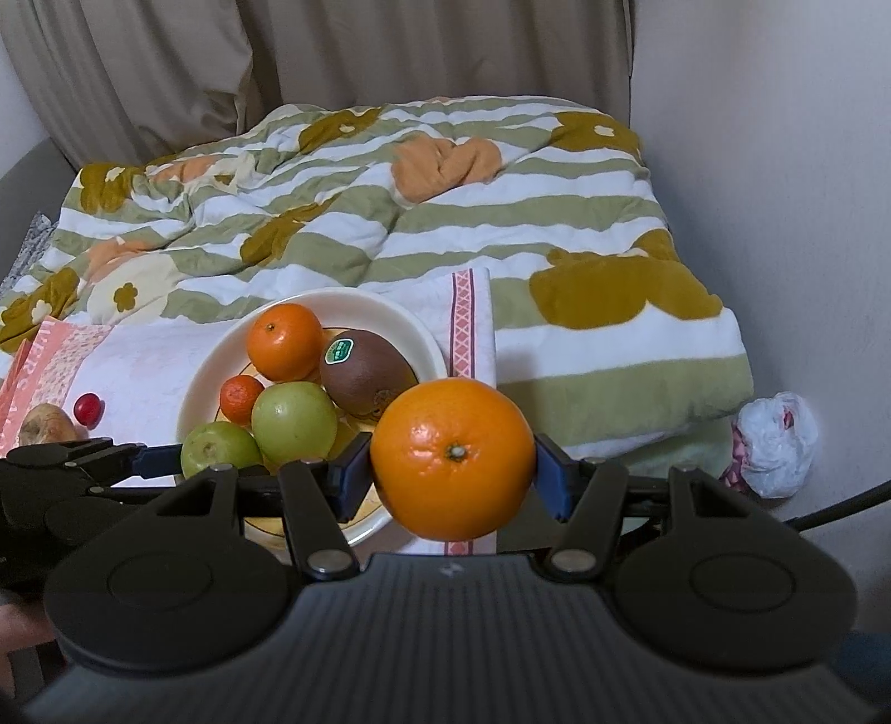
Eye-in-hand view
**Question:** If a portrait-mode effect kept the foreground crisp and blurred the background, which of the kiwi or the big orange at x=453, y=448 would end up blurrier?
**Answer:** the kiwi

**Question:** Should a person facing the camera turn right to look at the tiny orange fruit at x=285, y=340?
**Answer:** yes

